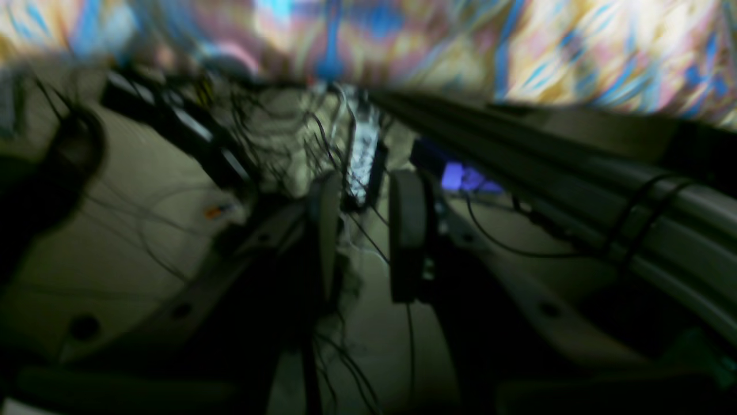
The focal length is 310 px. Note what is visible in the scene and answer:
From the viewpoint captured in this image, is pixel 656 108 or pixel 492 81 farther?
pixel 656 108

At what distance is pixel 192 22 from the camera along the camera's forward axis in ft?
0.386

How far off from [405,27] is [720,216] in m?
0.202

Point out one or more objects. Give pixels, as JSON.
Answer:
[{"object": "pale floor", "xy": [132, 230]}, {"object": "power strip", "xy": [363, 155]}]

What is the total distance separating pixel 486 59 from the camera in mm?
151

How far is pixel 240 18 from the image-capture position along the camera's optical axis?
0.396 ft

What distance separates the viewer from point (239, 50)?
0.412 feet

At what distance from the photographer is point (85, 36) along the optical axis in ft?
0.365

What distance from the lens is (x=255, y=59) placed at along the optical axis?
129mm

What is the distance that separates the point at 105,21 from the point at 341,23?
8.6 centimetres

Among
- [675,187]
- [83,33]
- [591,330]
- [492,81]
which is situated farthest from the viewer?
[675,187]

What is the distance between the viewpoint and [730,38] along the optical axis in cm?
18.4

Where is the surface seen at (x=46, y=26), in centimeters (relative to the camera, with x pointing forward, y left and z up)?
(10.7, 11.5, 6.5)

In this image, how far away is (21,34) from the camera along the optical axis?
106 millimetres

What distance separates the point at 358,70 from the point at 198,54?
0.065 m

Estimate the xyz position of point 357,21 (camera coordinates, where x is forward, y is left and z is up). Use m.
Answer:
(0.131, 0.007, 0.079)

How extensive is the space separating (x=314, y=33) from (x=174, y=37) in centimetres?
5.4

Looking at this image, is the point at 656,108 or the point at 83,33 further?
the point at 656,108
